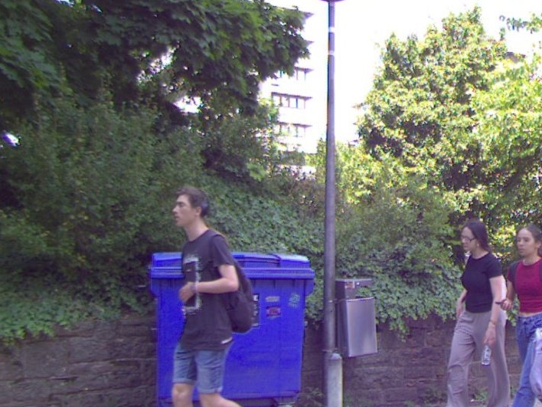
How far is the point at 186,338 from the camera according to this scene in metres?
5.04

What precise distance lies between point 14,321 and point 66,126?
160 centimetres

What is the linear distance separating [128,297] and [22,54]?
85.3 inches

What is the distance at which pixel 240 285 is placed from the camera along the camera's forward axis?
185 inches

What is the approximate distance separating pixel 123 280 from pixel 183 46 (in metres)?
2.25

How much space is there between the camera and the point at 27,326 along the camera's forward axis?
243 inches

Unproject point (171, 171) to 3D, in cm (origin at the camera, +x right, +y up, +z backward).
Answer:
(-77, 24, -647)

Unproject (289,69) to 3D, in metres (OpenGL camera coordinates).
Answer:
(0.30, 1.77, -10.62)

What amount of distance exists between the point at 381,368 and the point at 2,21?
14.4 feet

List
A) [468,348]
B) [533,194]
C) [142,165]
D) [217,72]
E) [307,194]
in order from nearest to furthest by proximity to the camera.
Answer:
[468,348]
[142,165]
[217,72]
[307,194]
[533,194]

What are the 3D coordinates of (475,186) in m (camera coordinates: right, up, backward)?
(4.47, 0.38, -16.08)

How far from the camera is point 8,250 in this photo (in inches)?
280

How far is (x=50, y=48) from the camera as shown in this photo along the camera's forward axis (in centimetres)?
839

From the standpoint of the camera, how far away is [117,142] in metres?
6.75

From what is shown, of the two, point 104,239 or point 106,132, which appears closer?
point 104,239

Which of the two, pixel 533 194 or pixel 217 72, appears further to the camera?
pixel 533 194

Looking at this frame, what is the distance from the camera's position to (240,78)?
9.90 m

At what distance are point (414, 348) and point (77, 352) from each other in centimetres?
294

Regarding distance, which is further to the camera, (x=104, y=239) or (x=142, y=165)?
(x=142, y=165)

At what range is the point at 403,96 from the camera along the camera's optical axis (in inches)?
738

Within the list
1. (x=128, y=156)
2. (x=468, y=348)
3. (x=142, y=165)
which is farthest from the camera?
(x=142, y=165)

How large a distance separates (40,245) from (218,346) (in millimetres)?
2369

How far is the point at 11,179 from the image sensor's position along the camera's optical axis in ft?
21.9
